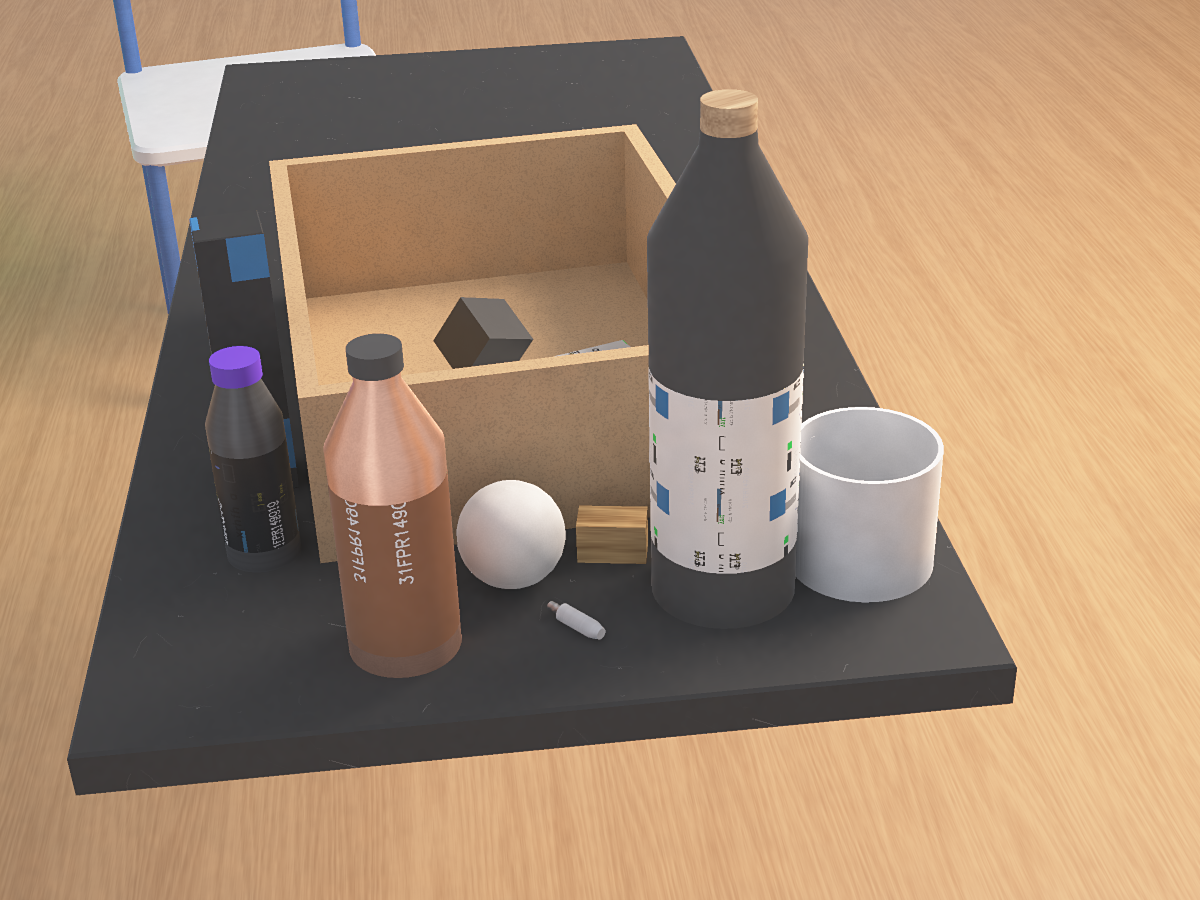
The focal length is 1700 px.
distance camera the spot at (x=397, y=223)
(A) 1.39 metres
(B) 0.96 metres
(C) 0.66 metres
(D) 0.46 metres
A
Tell me the distance from the camera to the spot at (x=235, y=409).
(A) 0.51 metres
(B) 1.02 metres
B
what depth is the mug at (x=867, y=518) at
(A) 0.48 metres
(B) 1.00 metres
B
How distant is the ball at (x=510, y=534) from the mug at (x=867, y=518)?
(A) 0.44 metres
(B) 0.21 metres
B
